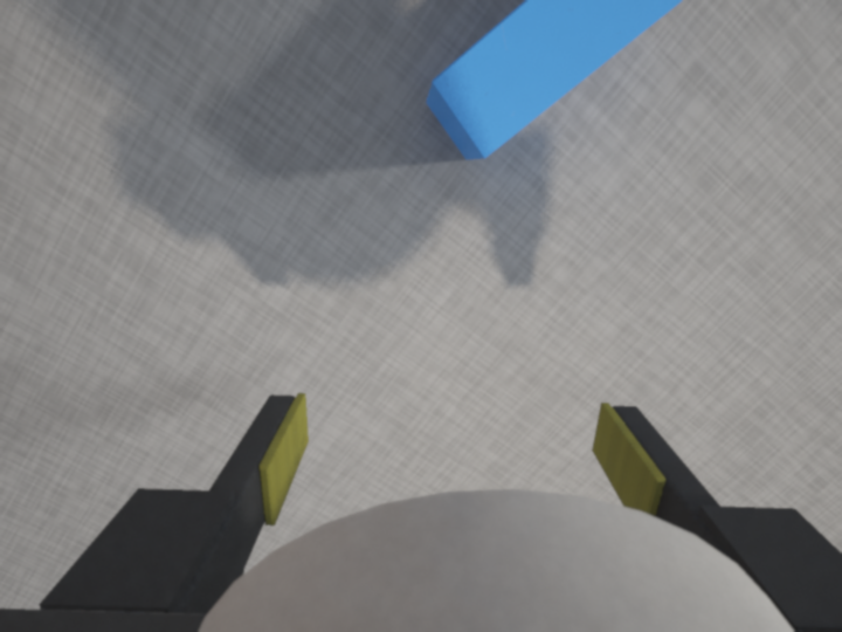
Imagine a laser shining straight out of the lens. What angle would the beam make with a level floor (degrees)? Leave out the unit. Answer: 71
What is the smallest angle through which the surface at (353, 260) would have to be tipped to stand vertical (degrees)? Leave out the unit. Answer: 90
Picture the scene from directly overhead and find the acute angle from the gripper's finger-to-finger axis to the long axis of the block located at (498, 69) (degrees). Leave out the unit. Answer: 40
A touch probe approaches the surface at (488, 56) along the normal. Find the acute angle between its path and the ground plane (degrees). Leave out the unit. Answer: 90
